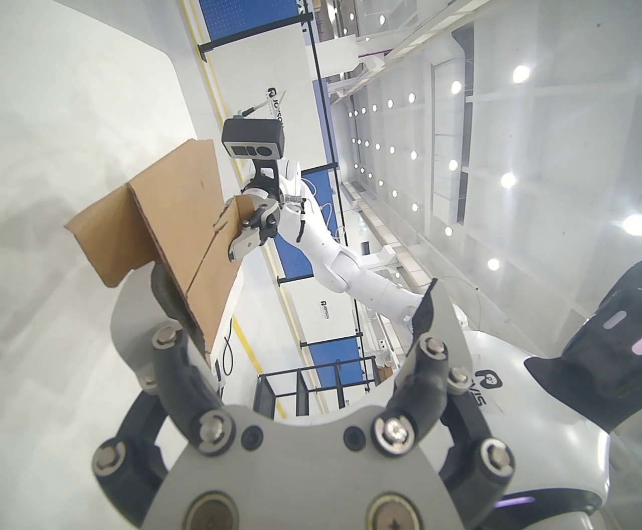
**Question:** Give me the depth of the spot at pixel 366,156. A rough figure will do. Say it as you would aloud.
**Answer:** six hundred fifty-three centimetres

**Question:** I'd like to know the distance between the spot at pixel 106,141 and the spot at pixel 468,406. A rough figure will do. Say it as you would aloud.
**Answer:** forty-five centimetres

**Question:** Check: the spot at pixel 344,339 nearer than 300 centimetres to camera?
**Answer:** no

**Question:** What is the Euclidean distance between the spot at pixel 146,17 and the spot at pixel 352,99? A rough figure will do. Say it as you would aloud.
**Answer:** five hundred ninety centimetres

**Question:** Farther one, the spot at pixel 468,406 or the spot at pixel 352,99?
**Answer:** the spot at pixel 352,99

